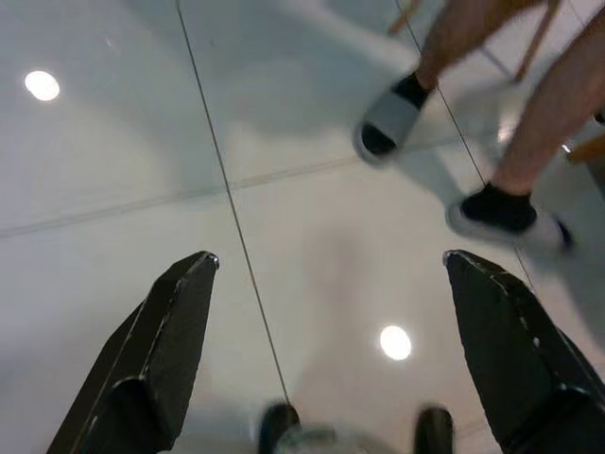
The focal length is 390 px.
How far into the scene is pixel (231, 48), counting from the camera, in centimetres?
86
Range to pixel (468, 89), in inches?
36
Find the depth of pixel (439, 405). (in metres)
0.73
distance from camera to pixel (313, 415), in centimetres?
68
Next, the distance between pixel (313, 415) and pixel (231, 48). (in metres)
0.78
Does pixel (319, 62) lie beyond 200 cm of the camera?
No.
